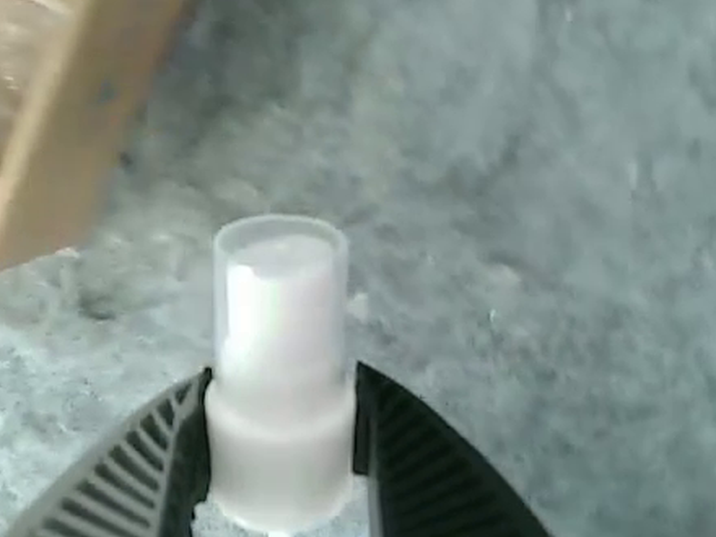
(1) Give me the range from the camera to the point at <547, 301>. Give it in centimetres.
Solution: about 19.7 cm
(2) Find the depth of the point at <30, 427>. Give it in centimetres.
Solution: about 21.7 cm
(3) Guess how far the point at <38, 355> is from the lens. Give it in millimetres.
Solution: about 211 mm
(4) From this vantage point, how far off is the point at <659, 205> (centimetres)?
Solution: about 18.9 cm
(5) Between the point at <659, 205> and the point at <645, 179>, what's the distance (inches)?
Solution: about 0.3 in
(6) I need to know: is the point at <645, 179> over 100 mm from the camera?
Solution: yes
